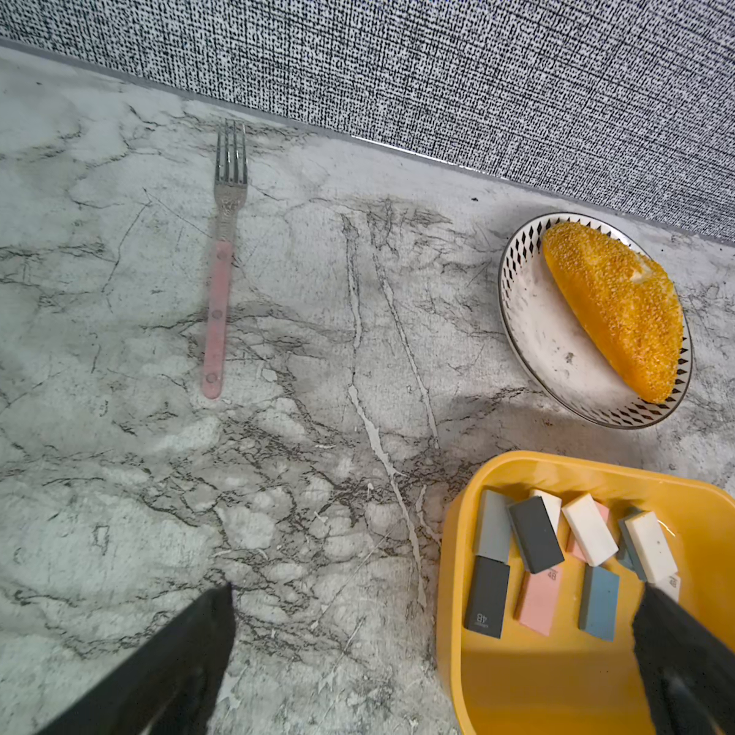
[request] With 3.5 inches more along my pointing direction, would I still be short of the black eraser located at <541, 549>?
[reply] Yes
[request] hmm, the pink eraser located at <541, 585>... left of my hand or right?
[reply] right
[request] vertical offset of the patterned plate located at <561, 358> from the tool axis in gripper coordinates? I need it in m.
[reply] 0.07 down
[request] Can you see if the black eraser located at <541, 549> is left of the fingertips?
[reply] No
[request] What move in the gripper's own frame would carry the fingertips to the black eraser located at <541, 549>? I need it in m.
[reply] 0.08 right, then 0.14 down, then 0.14 forward
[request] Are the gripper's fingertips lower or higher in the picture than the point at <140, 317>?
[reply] Lower
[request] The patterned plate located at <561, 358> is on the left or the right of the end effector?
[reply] right
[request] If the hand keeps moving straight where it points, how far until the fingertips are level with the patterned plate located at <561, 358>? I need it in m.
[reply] 0.27
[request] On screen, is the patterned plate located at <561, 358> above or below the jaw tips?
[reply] Above
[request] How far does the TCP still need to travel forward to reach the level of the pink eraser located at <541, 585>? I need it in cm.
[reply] 13
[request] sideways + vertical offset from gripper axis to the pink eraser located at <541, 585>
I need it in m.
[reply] 0.08 right, then 0.17 down
